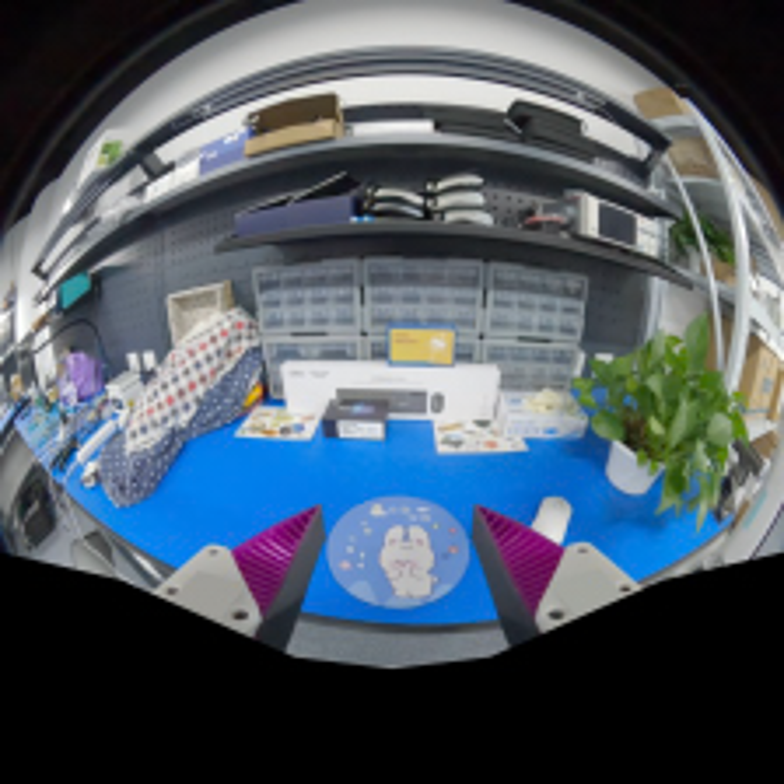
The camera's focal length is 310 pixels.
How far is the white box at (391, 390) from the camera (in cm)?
76.9
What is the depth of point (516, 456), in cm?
60.9
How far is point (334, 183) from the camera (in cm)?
54.8
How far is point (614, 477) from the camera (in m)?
0.49
